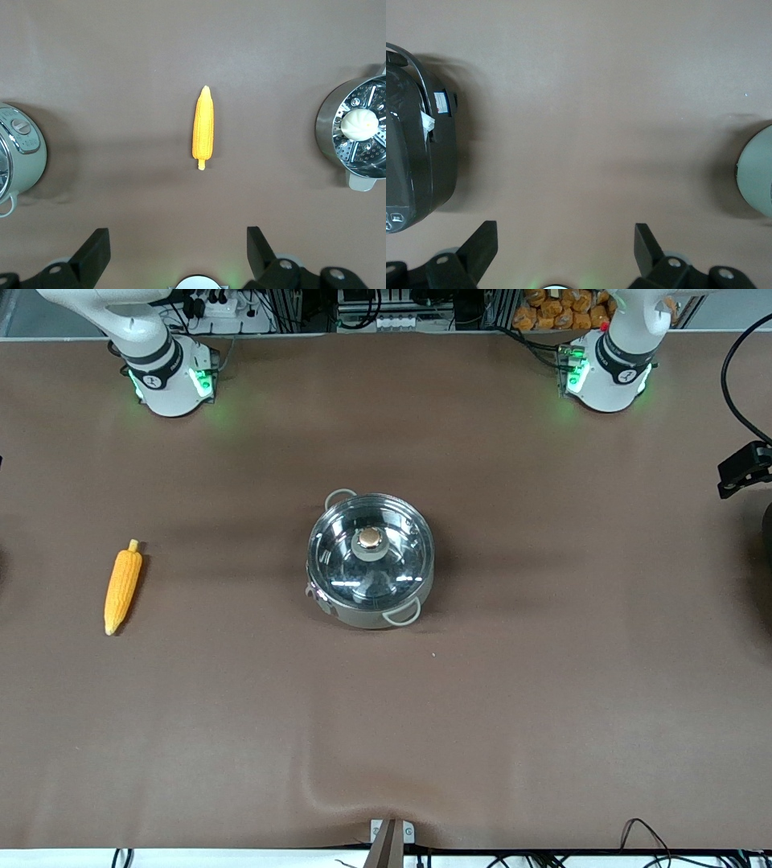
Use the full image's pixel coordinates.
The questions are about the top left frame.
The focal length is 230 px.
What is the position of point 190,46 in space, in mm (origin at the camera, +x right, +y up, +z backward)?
(-9, 235, -549)

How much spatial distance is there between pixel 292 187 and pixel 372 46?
0.383 meters

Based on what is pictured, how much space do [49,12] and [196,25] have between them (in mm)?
345

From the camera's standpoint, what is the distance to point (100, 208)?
64.7 centimetres

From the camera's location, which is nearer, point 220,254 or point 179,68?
point 179,68

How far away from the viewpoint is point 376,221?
2.076 ft

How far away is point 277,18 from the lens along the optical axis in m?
0.531

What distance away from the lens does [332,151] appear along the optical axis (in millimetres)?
542

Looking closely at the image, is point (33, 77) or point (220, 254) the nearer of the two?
point (33, 77)

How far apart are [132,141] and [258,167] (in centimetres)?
33.3

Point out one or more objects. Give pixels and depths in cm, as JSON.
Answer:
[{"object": "white bun", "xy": [360, 123], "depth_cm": 54.1}, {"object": "steel steamer pot", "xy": [329, 129], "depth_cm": 52.7}]

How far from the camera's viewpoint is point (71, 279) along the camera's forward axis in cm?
9.5

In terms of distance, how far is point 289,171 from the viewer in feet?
1.996

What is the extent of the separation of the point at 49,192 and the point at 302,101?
28.01 inches

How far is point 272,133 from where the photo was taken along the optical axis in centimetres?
58.9

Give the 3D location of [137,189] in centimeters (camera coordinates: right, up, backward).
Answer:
(-15.4, -11.9, -63.1)

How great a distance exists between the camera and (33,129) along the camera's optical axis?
21.69 inches

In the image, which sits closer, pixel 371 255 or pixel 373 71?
pixel 373 71
